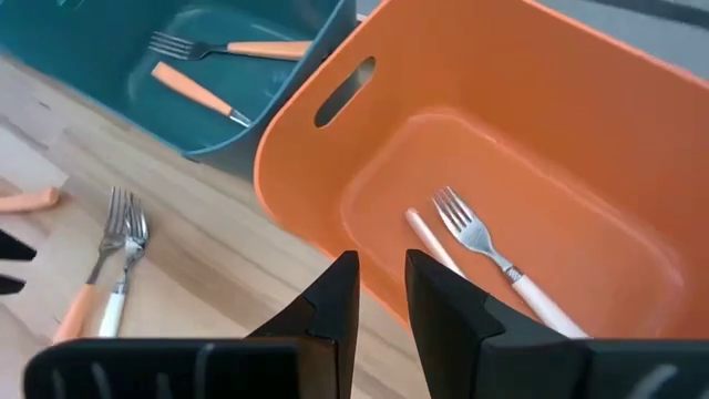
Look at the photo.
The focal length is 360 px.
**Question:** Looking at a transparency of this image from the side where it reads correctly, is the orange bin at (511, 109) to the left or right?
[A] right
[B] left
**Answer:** [A]

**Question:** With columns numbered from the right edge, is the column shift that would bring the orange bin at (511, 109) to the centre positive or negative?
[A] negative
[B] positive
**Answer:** [B]

